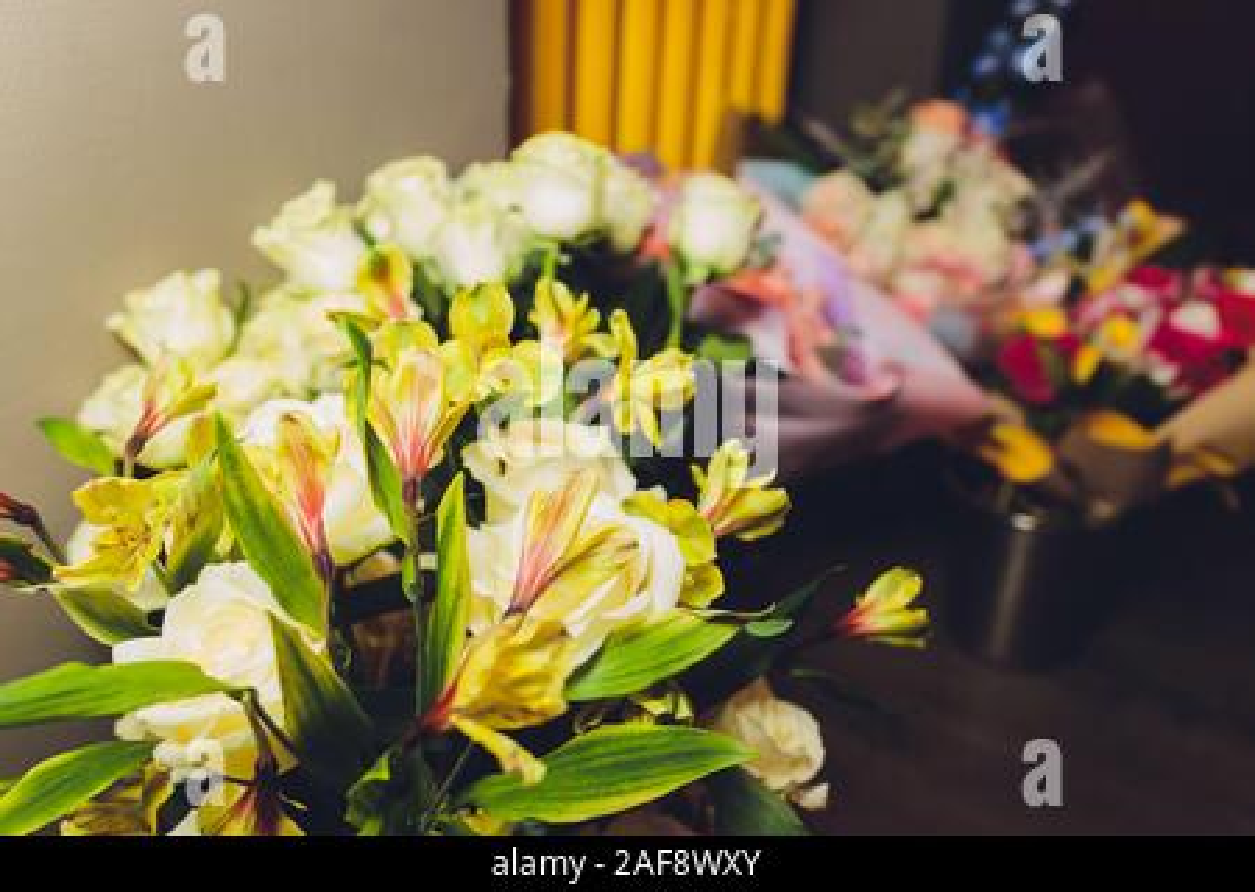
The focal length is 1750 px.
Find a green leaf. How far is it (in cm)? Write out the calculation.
Location: (609, 773)
Edges: (467, 801), (737, 742)
Size in pixels = √((737 − 467)² + (801 − 742)²) = 276 px
Real size ≈ 8.2 cm
Distance from the camera = focal length × real size / size in pixels = 1750 × 8.2 / 276 = 52.0 cm
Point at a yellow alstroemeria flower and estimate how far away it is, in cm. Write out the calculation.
Location: (508, 689)
Edges: (478, 742), (548, 623)
Size in pixels = √((548 − 478)² + (742 − 623)²) = 138 px
Real size ≈ 3.8 cm
Distance from the camera = focal length × real size / size in pixels = 1750 × 3.8 / 138 = 48.2 cm
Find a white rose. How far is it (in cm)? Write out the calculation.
Location: (224, 656)
Edges: (182, 770), (238, 564)
Size in pixels = √((238 − 182)² + (770 − 564)²) = 213 px
Real size ≈ 6.3 cm
Distance from the camera = focal length × real size / size in pixels = 1750 × 6.3 / 213 = 51.8 cm
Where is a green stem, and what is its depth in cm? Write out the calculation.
Location: (416, 581)
Edges: (411, 480), (419, 709)
Size in pixels = √((419 − 411)² + (709 − 480)²) = 229 px
Real size ≈ 6.8 cm
Distance from the camera = focal length × real size / size in pixels = 1750 × 6.8 / 229 = 52.0 cm
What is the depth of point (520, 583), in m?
0.52
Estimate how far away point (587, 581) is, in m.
0.52
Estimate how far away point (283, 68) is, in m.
0.72
